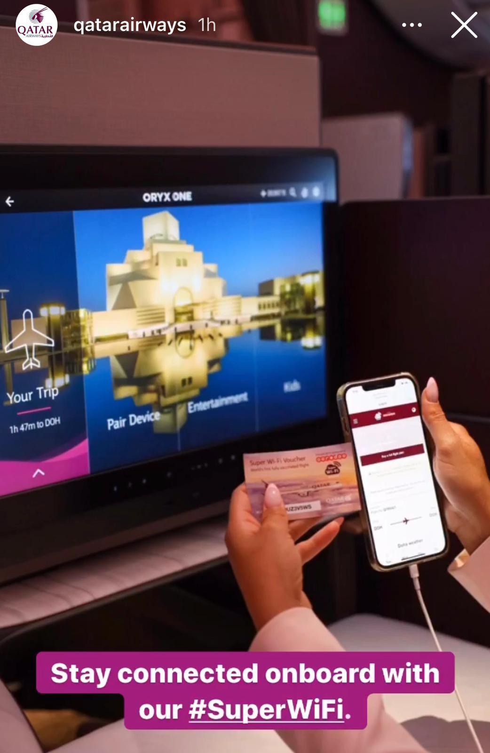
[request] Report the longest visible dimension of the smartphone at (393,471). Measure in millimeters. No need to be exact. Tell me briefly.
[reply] That's around 146mm.
